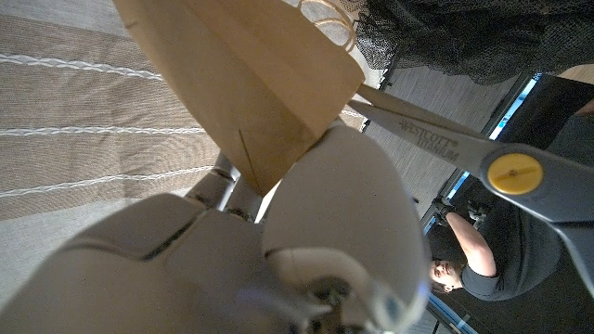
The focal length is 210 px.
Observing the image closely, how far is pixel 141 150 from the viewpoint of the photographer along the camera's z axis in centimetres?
46.7

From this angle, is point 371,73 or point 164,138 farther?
point 371,73

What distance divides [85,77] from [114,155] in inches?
5.68

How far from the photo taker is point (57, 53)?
1.094 ft

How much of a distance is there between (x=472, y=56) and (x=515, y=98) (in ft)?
5.109

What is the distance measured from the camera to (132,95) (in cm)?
41.3

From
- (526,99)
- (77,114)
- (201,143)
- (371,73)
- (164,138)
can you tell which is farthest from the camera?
(526,99)

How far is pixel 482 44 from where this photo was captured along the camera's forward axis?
311 mm

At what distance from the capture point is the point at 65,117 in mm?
372

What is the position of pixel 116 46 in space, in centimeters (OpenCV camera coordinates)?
(-33.0, -21.1, 37.0)

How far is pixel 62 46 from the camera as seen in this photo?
334mm

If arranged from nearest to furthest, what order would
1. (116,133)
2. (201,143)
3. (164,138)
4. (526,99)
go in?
(116,133) → (164,138) → (201,143) → (526,99)

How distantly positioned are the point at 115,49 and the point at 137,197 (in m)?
0.301

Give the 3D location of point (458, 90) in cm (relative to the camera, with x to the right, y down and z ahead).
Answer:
(117.2, -57.6, 153.2)

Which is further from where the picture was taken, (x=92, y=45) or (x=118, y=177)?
(x=118, y=177)

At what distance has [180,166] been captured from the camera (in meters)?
0.539

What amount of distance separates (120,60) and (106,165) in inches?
8.03

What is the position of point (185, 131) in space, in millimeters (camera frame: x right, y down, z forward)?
(-283, -98, 505)

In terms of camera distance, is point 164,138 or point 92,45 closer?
point 92,45

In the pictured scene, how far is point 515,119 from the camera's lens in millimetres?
1332

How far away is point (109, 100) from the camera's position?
396 millimetres

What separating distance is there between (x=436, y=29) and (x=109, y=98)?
1.959ft

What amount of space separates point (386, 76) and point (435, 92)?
0.985 meters
